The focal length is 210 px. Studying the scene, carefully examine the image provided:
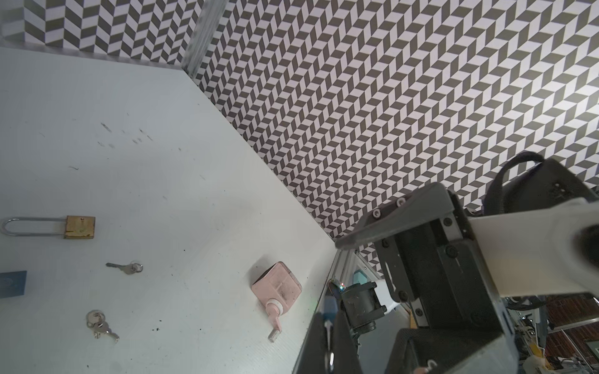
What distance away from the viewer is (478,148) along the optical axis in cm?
55.2

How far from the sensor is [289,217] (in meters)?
0.609

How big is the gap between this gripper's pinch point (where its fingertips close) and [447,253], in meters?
0.095

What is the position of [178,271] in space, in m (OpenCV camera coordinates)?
(-0.237, 0.102, 0.339)

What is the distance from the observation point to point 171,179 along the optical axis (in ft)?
1.348

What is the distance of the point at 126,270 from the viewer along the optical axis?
11.57 inches

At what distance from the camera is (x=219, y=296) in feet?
1.196

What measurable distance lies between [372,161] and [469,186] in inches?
10.71

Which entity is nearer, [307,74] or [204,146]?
[204,146]

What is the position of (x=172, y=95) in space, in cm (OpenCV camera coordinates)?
(-38.2, -26.1, 52.9)

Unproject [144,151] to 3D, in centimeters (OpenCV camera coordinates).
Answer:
(-34.7, -9.8, 40.3)

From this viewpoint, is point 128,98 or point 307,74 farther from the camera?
point 307,74

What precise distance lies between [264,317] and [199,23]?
720mm

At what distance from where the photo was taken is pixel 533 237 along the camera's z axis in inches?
4.49

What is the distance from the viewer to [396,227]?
0.126 m

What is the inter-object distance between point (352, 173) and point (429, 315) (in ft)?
1.800

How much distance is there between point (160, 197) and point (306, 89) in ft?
1.479

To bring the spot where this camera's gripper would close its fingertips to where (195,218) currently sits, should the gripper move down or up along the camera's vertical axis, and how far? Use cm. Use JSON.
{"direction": "up", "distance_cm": 2.5}

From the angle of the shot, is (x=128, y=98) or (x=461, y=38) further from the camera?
(x=461, y=38)

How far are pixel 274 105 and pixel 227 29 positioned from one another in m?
0.220

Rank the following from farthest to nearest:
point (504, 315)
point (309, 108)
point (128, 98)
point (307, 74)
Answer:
point (309, 108)
point (307, 74)
point (128, 98)
point (504, 315)

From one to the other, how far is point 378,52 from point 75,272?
67.9 centimetres

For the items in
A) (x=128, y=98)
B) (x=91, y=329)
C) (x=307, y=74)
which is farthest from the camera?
(x=307, y=74)

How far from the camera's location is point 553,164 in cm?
14.8

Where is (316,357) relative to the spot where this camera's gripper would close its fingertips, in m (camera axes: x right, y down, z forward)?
(-0.002, -0.007, -0.029)

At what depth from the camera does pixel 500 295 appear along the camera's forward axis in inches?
5.38

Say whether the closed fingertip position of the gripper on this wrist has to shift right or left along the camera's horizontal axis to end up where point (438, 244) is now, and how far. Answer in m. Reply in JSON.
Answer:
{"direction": "right", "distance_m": 0.078}
